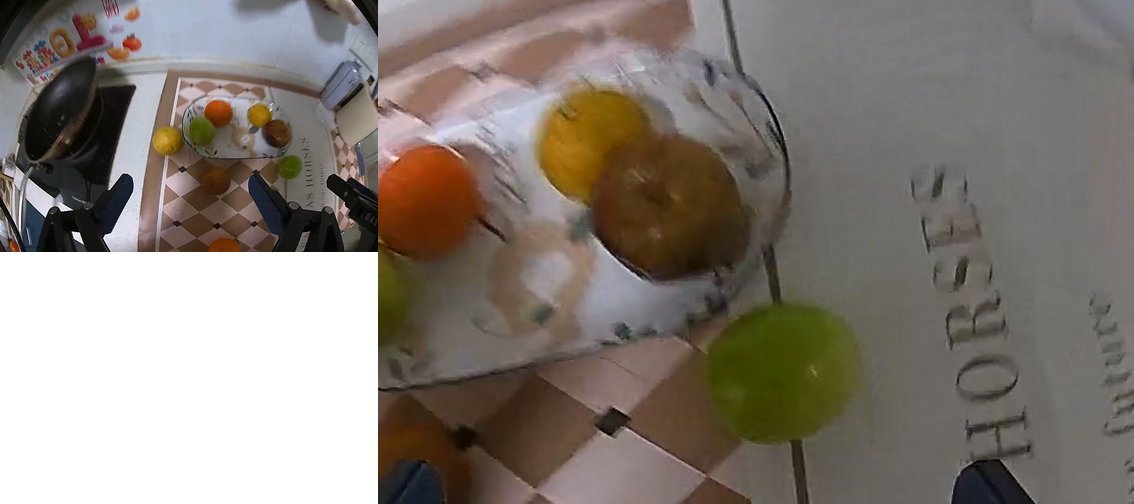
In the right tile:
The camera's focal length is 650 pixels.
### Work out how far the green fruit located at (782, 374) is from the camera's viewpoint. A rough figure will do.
24 cm

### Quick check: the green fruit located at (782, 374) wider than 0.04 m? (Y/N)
Y

